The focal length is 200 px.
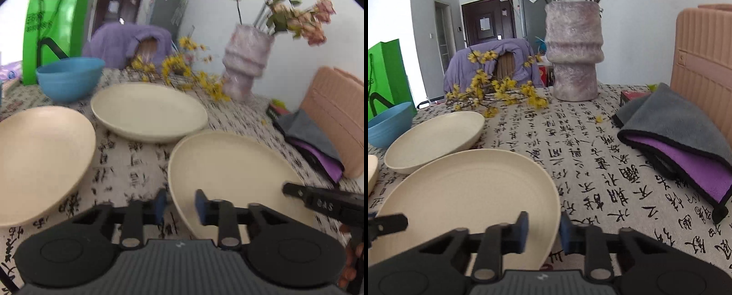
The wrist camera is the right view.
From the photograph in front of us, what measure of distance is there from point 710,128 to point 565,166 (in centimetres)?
20.1

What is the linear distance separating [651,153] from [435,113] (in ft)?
1.760

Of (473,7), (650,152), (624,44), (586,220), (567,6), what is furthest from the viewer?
(473,7)

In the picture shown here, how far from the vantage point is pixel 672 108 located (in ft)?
0.801

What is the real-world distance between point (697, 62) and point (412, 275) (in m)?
0.421

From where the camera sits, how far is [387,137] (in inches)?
12.47

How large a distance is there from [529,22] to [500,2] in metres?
2.005

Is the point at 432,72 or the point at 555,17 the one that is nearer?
the point at 555,17

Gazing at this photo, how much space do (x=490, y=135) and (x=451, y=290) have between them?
12.21 inches

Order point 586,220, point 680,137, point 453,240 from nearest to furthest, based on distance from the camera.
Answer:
point 453,240 → point 586,220 → point 680,137

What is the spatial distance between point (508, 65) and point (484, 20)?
12.971 ft

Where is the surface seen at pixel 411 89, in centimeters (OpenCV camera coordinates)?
(-197.9, -90.5, 227.7)

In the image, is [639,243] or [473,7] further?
[473,7]

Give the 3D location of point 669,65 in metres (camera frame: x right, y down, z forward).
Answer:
(0.401, -0.289, 0.544)

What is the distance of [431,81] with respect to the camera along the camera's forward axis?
2.546m

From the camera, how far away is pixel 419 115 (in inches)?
20.18

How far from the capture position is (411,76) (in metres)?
2.182

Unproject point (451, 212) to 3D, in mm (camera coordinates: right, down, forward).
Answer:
(-98, 63, 172)

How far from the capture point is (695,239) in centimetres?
13.3

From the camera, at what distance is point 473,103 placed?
47.5 cm

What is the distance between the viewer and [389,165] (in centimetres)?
24.4

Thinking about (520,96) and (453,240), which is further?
(520,96)

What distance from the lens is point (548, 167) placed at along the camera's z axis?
0.800ft
